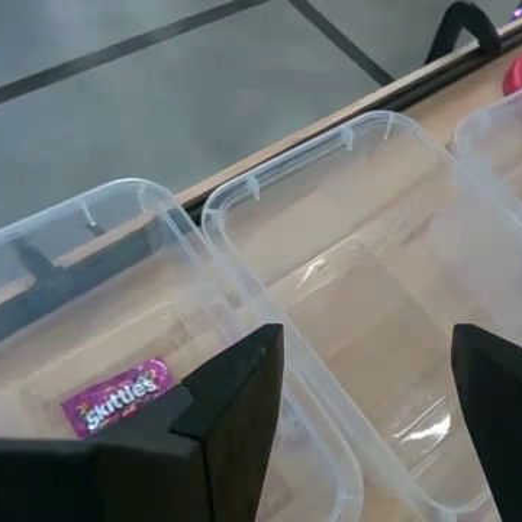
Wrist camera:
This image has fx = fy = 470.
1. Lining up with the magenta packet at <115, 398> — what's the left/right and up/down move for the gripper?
About 0.185 meters to the left and 0.172 meters down.
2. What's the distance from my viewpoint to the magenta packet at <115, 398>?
The magenta packet at <115, 398> sits about 0.374 meters away.
